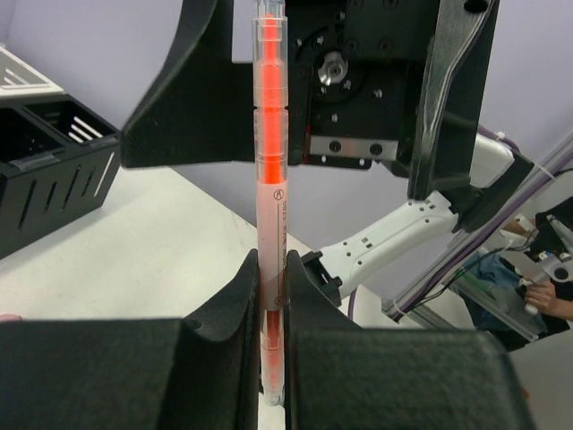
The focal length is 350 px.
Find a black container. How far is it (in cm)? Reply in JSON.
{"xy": [58, 148], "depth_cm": 38.4}
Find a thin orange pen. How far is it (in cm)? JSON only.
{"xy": [269, 29], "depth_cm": 9.7}
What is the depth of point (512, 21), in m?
0.57
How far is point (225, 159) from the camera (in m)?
0.17
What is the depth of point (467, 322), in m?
1.04
